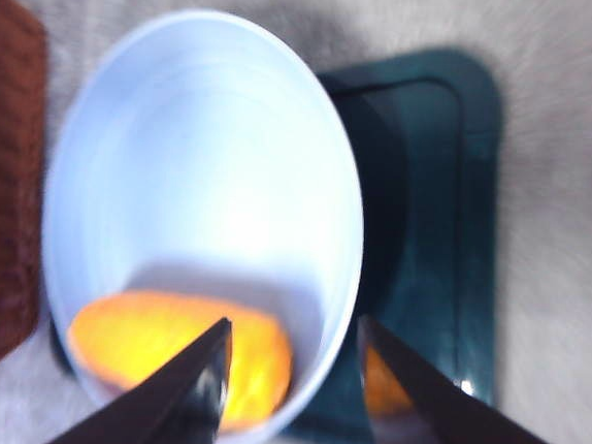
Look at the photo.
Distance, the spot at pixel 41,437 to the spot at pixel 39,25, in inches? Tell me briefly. From the spot at pixel 41,437 to the spot at pixel 39,25 it is 11.1 inches.
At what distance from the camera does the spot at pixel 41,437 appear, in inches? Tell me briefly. From the lens, the spot at pixel 41,437 is about 12.2 inches away.
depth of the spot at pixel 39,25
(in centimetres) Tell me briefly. From the lens, the spot at pixel 39,25 is about 32.5 centimetres away.
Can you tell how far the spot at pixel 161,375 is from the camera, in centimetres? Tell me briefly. The spot at pixel 161,375 sits 8.9 centimetres from the camera.
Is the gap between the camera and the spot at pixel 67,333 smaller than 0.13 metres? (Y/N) N
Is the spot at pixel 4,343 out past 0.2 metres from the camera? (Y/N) Y
